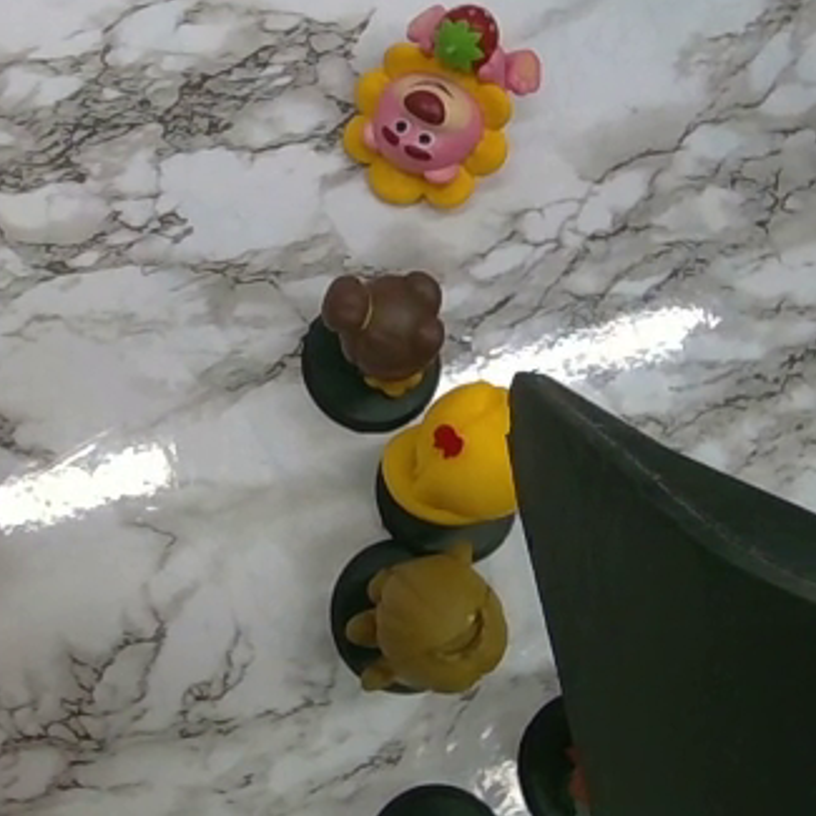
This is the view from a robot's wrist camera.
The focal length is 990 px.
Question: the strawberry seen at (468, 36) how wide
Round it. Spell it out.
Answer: two centimetres

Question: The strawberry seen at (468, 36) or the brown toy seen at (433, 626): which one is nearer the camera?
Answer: the brown toy

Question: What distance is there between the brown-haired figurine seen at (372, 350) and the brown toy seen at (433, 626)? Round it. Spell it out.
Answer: eight centimetres

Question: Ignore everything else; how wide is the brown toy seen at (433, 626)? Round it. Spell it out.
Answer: three centimetres

